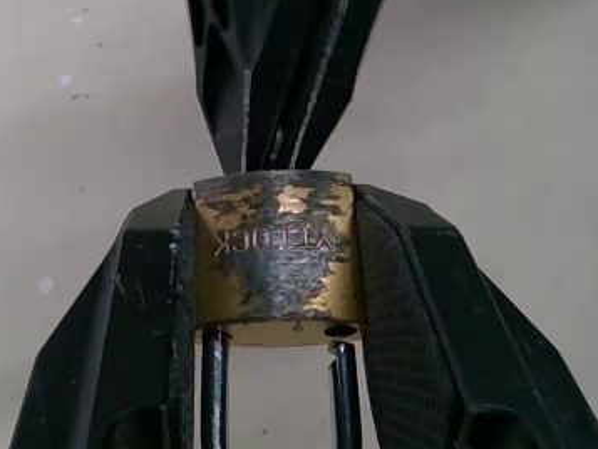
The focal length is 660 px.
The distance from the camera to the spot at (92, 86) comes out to 0.241 m.
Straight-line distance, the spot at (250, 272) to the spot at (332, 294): 0.011 m.
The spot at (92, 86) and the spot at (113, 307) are 0.194 m apart.
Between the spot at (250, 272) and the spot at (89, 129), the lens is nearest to the spot at (250, 272).
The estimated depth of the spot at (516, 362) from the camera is 0.067 m.
